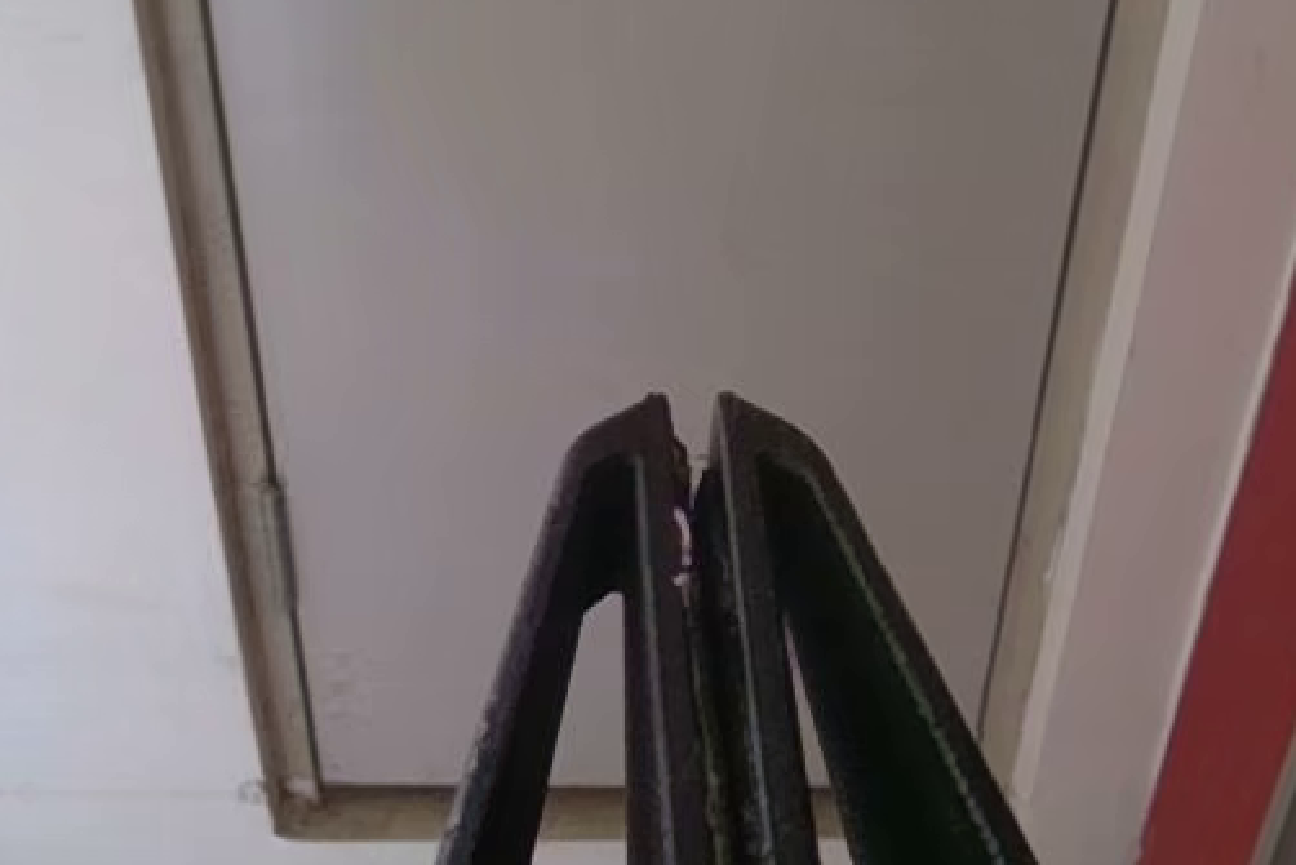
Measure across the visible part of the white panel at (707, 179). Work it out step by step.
True span ≈ 51.1 cm
Opposite edges: (236, 179), (1077, 179)
Span in the image = 1077 − 236 = 841 px
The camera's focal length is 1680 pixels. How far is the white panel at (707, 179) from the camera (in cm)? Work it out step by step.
Depth = focal length × true span ÷ span in the image = 1680 × 51.1 ÷ 841 = 102.1 cm
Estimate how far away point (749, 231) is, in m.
1.039
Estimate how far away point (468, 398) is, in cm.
112.2
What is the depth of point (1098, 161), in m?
1.004
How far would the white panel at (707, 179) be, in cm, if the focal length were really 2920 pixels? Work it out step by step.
Depth = focal length × true span ÷ span in the image = 2920 × 51.1 ÷ 841 = 177.4 cm
